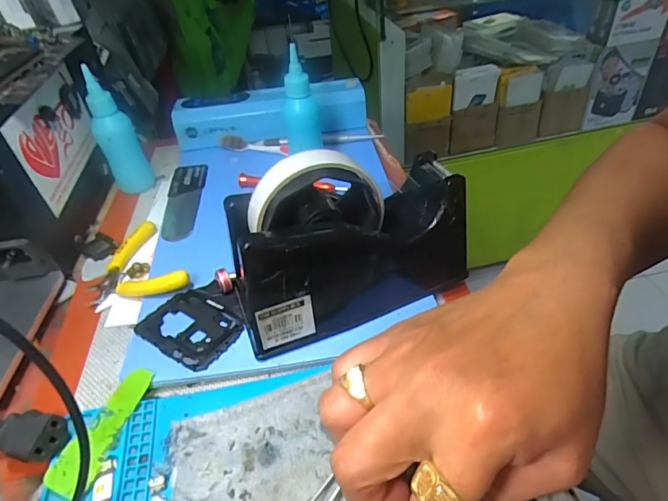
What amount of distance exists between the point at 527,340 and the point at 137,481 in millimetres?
208

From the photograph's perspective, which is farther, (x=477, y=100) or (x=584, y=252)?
(x=477, y=100)

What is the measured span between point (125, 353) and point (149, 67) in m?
0.936

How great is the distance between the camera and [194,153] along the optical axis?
0.495 meters

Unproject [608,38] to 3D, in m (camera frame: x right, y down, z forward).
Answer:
(0.657, -0.508, 1.046)

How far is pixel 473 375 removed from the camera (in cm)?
17.7

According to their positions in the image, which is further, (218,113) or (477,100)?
(477,100)

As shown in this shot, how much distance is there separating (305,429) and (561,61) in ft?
3.751

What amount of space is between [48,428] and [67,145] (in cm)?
25.0

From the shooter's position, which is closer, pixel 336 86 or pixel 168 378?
pixel 168 378

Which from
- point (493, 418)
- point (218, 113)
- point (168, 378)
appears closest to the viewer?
point (493, 418)

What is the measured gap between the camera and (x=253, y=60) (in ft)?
7.344

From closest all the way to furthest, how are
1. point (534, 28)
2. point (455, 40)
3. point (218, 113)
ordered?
point (218, 113) < point (455, 40) < point (534, 28)

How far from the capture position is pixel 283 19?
2162mm

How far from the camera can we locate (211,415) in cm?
26.2

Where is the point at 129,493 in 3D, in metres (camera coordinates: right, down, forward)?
(-0.104, 0.124, 0.237)

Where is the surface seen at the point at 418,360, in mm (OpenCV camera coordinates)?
(36, 47, 192)

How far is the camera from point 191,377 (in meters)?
0.280

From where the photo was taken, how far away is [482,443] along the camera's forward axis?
0.164m

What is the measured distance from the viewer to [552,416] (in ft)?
0.562

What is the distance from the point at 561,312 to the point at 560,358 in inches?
0.96

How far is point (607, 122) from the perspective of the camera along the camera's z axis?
116.9 cm

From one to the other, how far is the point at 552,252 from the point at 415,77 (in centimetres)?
84.7
